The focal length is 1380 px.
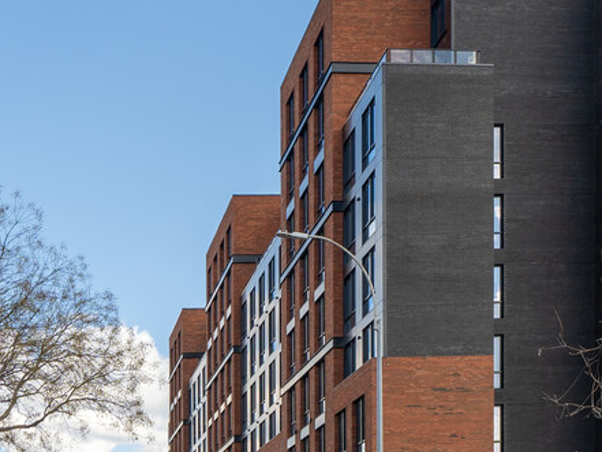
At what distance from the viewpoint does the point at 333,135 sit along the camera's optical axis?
5660 cm

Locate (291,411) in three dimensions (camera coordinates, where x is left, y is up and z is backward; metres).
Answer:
(0.45, -8.73, -64.76)

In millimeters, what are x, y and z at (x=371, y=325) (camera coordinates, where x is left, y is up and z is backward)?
(-2549, -3575, -49387)

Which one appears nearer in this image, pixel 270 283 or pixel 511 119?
pixel 511 119

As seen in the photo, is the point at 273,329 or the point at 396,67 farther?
the point at 273,329

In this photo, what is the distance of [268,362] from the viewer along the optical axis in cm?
7331

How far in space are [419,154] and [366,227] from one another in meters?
4.49

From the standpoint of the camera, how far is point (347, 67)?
55967mm

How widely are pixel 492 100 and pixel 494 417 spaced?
1157 centimetres

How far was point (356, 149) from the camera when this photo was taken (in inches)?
2121

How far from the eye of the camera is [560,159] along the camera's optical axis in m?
51.5

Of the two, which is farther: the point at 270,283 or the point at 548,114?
the point at 270,283

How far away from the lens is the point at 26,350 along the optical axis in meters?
31.4

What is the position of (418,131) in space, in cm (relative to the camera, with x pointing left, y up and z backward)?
(-416, 333, -4881)

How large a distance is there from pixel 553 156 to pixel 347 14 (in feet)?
34.5

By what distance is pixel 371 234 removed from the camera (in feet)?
166

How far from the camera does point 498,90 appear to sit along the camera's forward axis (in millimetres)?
52118

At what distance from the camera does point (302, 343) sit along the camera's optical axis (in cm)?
6263

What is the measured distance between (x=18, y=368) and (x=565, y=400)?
2468 centimetres

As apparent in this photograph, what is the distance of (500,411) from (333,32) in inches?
659

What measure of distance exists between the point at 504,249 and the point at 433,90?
6586mm
